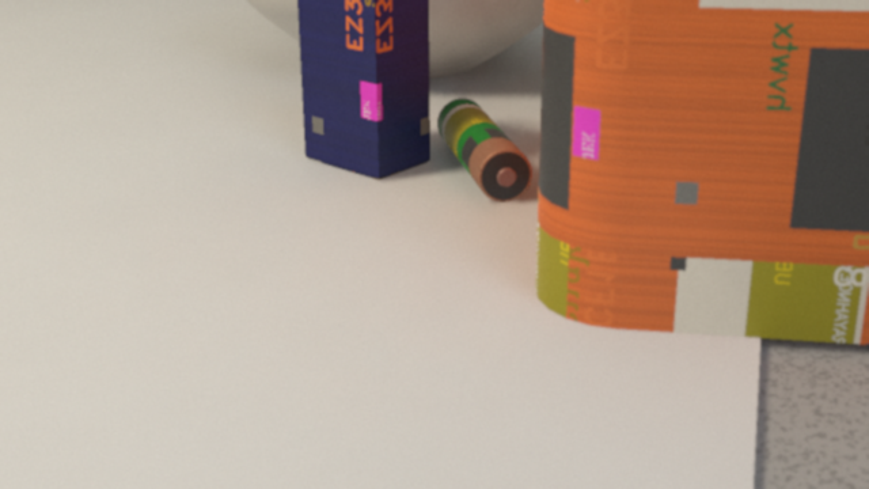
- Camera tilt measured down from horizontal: 23 degrees
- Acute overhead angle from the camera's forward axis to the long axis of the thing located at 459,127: 12 degrees
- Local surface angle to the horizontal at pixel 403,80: 90 degrees
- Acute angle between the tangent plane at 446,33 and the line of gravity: 45 degrees
